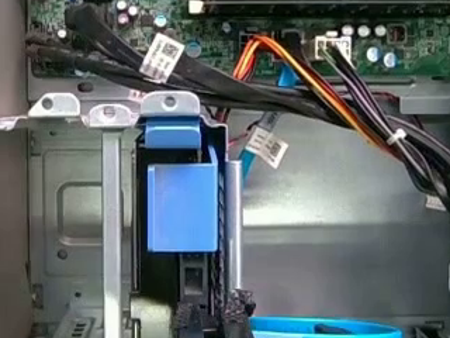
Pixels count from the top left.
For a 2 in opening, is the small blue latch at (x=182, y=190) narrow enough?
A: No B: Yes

B

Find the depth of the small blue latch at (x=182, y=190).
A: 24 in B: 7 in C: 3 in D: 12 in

B

